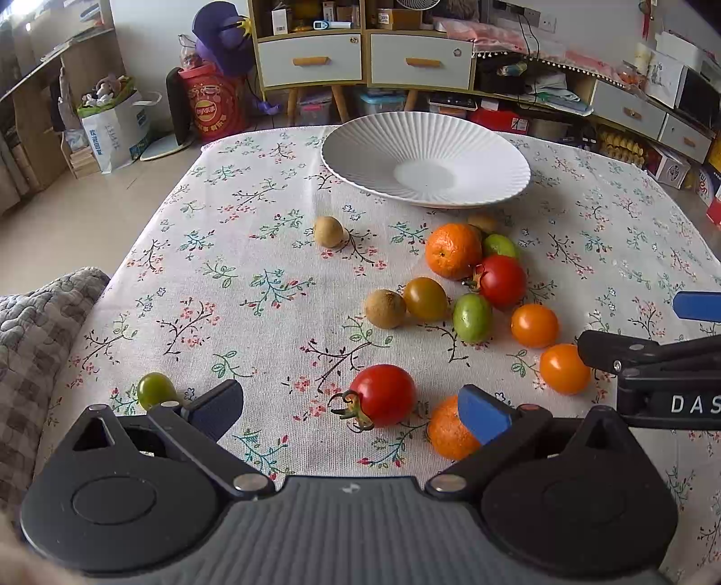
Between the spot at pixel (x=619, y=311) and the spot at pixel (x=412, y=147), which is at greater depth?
The spot at pixel (x=412, y=147).
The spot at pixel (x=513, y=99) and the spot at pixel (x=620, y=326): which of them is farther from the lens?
The spot at pixel (x=513, y=99).
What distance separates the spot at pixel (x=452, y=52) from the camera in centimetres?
87.0 cm.
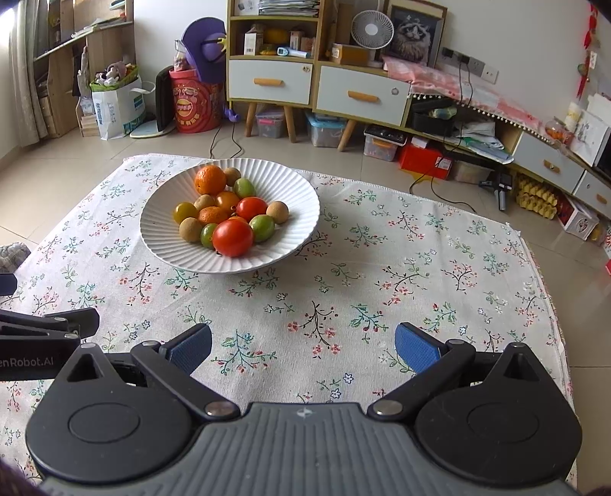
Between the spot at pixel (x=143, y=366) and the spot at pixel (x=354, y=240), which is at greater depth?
The spot at pixel (x=354, y=240).
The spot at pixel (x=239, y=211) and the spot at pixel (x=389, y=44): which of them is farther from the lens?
The spot at pixel (x=389, y=44).
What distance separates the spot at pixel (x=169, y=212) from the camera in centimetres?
31.8 cm.
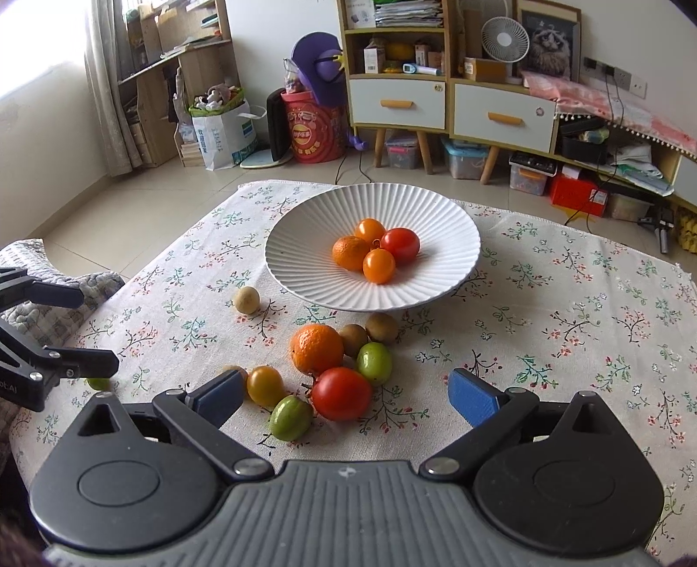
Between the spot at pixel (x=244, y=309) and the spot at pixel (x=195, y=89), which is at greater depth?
The spot at pixel (x=195, y=89).
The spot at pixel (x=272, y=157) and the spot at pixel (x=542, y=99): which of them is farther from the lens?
The spot at pixel (x=272, y=157).
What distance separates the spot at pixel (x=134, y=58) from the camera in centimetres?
147.4 cm.
